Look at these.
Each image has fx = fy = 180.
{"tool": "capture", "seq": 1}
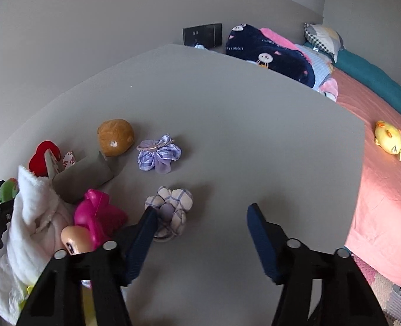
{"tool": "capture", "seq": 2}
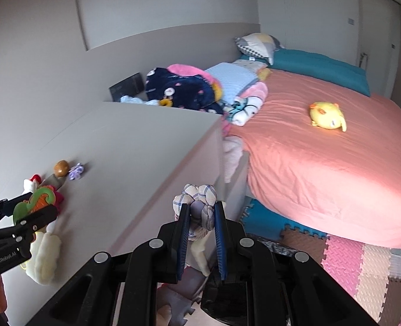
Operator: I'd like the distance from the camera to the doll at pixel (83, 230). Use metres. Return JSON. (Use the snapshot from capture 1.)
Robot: {"value_m": 0.087}
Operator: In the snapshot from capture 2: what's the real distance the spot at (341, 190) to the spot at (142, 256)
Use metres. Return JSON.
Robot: {"value_m": 0.839}
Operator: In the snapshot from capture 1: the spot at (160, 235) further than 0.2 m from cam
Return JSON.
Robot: {"value": false}
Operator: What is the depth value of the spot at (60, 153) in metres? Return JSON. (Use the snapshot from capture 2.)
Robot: {"value_m": 0.378}
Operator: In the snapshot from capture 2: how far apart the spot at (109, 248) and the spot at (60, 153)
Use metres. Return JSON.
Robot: {"value_m": 0.342}
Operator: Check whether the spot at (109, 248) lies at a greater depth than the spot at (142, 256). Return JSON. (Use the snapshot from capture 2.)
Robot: {"value": true}
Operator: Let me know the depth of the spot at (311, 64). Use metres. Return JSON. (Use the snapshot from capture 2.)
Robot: {"value_m": 1.312}
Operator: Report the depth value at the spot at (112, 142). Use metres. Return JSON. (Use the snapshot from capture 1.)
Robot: {"value_m": 0.148}
